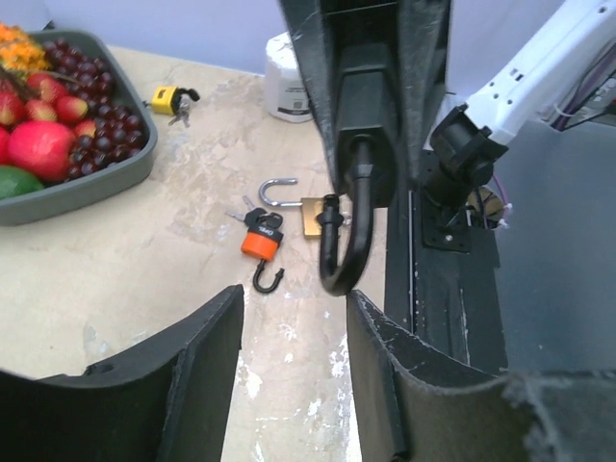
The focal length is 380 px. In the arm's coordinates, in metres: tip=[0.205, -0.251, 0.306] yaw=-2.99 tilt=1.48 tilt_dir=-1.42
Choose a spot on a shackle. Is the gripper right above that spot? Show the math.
Shackle: pixel (351, 242)
Going straight down, the gripper lands at: (279, 426)
Error right in the picture ~ 0.018 m
Error up in the picture ~ 0.006 m
Picture right, in the arm's axes = (cos(yaw), sin(yaw)) = (cos(-2.99), sin(-2.99)) = (-0.989, -0.151)
Picture up, in the arm's axes = (-sin(yaw), cos(yaw)) = (0.151, -0.989)
Move = error right * picture right + error up * picture up = 0.018 * (-0.989, -0.151) + 0.006 * (0.151, -0.989) = (-0.017, -0.009) m
Target = tip + move = (0.205, -0.251) + (-0.017, -0.009) = (0.188, -0.260) m
Length of the move = sqrt((-0.017)**2 + (-0.009)**2) = 0.019 m
Lined up (within 0.02 m)? 0.019 < 0.02, so yes
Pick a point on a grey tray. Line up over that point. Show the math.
Grey tray: pixel (87, 188)
Going straight down, the gripper lands at: (279, 426)
Error right in the picture ~ -0.253 m
Error up in the picture ~ 0.253 m
Picture right, in the arm's axes = (cos(yaw), sin(yaw)) = (cos(-2.99), sin(-2.99)) = (-0.989, -0.151)
Picture up, in the arm's axes = (-sin(yaw), cos(yaw)) = (0.151, -0.989)
Move = error right * picture right + error up * picture up = -0.253 * (-0.989, -0.151) + 0.253 * (0.151, -0.989) = (0.288, -0.212) m
Target = tip + move = (0.205, -0.251) + (0.288, -0.212) = (0.493, -0.463) m
Length of the move = sqrt(0.288**2 + (-0.212)**2) = 0.358 m
Lined up already (within 0.02 m)? 0.358 >= 0.02, so no
